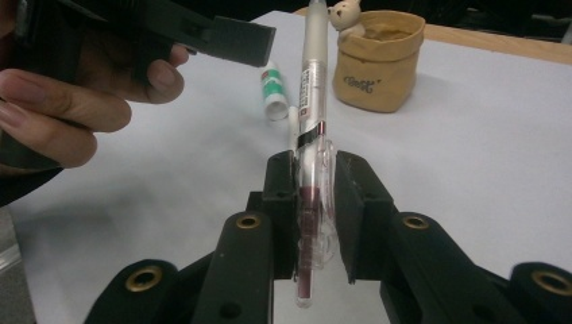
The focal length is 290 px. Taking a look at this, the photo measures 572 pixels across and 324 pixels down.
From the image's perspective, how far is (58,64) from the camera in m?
0.142

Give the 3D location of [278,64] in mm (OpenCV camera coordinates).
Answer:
(-10, -137, 413)

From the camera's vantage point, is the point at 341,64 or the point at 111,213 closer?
the point at 111,213

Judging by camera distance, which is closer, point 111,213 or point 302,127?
point 302,127

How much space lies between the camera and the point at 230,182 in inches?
10.29

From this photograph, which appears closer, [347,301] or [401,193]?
[347,301]

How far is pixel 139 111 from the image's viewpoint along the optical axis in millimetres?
375

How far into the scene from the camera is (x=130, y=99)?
0.608 ft

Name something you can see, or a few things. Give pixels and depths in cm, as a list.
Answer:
- little tan cup [381, 61]: 26.0 cm

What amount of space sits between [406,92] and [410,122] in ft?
0.102

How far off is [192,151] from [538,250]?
28.7 cm

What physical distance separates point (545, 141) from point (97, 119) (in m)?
0.325

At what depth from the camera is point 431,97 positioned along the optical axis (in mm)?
306

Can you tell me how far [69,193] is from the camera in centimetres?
28.2

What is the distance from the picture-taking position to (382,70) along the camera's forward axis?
0.266 metres

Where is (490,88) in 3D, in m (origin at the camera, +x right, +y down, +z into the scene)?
(0.213, -0.076, 0.302)

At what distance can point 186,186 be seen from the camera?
26.6 centimetres

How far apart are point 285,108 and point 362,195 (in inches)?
9.86
